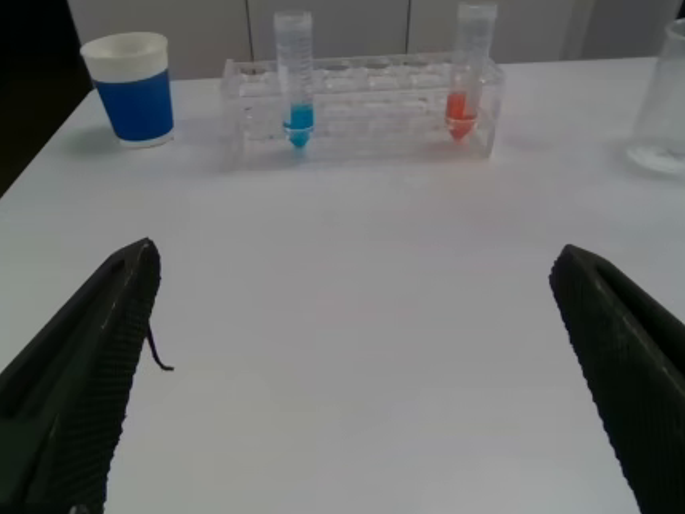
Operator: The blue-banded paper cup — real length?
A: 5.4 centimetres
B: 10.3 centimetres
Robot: B
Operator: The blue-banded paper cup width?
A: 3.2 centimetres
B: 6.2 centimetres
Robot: B
